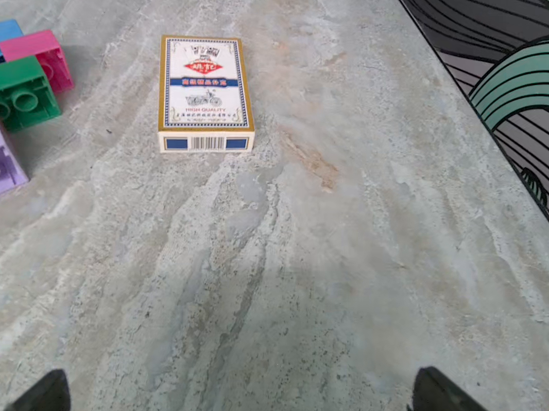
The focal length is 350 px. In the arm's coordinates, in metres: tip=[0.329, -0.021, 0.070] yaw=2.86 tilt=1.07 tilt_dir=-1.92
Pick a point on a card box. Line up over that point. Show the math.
Card box: pixel (204, 93)
Spot straight below the gripper: (219, 405)
Error right in the picture ≈ -0.016 m
Error up in the picture ≈ 0.160 m
Picture right, in the arm's axes = (cos(yaw), sin(yaw)) = (cos(2.86), sin(2.86)) = (-0.961, 0.278)
Picture up, in the arm's axes = (-sin(yaw), cos(yaw)) = (-0.278, -0.961)
Move = error right × picture right + error up × picture up = -0.016 × (-0.961, 0.278) + 0.160 × (-0.278, -0.961) = (-0.029, -0.158) m
Goal = tip + move = (0.329, -0.021) + (-0.029, -0.158) = (0.300, -0.179) m
Distance to move = √((-0.029)² + (-0.158)²) = 0.161 m
Lined up before moving (within 0.02 m)? 0.161 ≥ 0.02, so no
